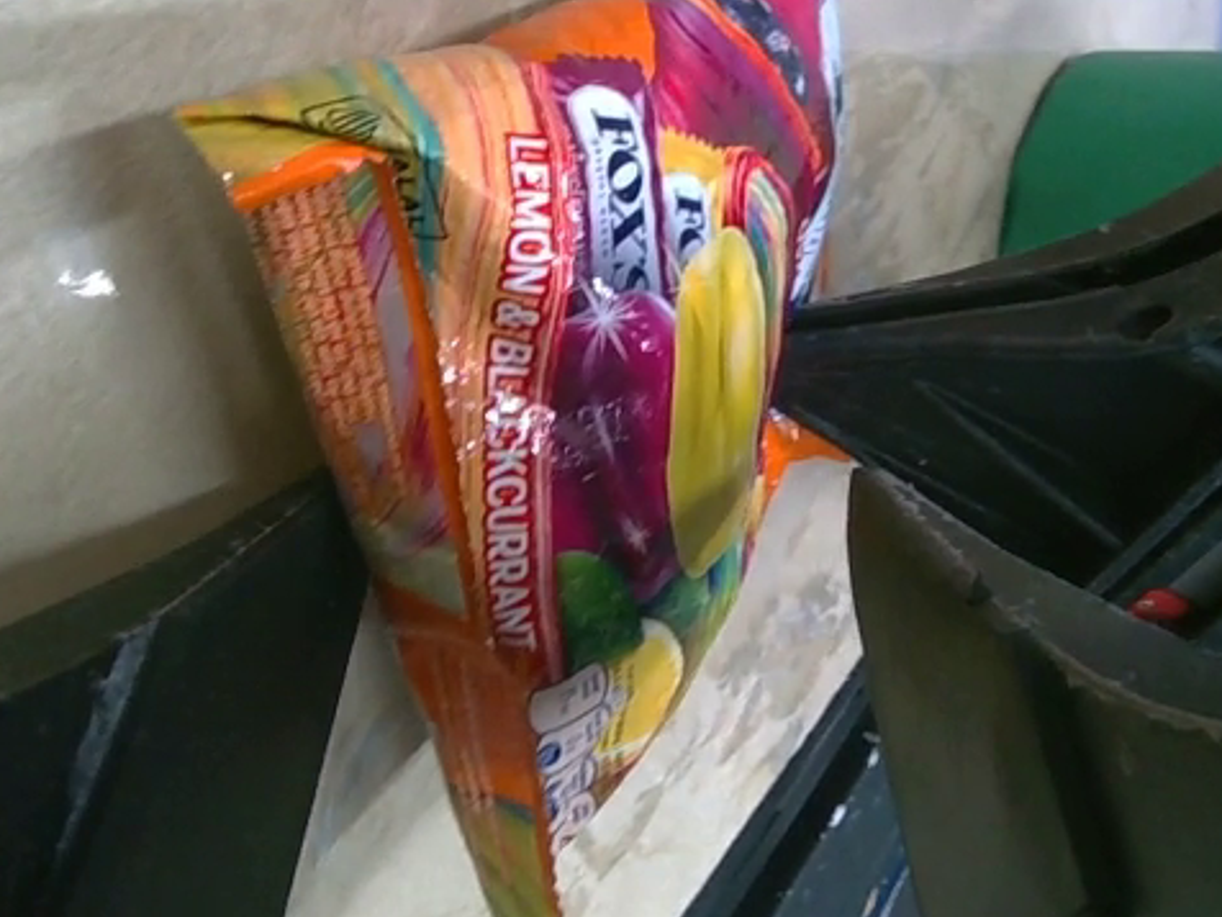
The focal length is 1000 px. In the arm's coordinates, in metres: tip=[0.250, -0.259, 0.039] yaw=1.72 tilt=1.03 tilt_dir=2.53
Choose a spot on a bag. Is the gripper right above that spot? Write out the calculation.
Bag: at (594, 363)
Going straight down, the gripper lands at: (605, 484)
Error right in the picture ≈ -0.017 m
Error up in the picture ≈ 0.024 m
Picture right, in the arm's axes = (cos(yaw), sin(yaw)) = (cos(1.72), sin(1.72)) = (-0.149, 0.989)
Picture up, in the arm's axes = (-sin(yaw), cos(yaw)) = (-0.989, -0.149)
Move = error right · picture right + error up · picture up = -0.017 · (-0.149, 0.989) + 0.024 · (-0.989, -0.149) = (-0.021, -0.020) m
New position = tip + move = (0.250, -0.259) + (-0.021, -0.020) = (0.229, -0.279) m
Distance to move = √((-0.021)² + (-0.020)²) = 0.029 m
Lined up (within 0.02 m)? 0.029 ≥ 0.02, so no
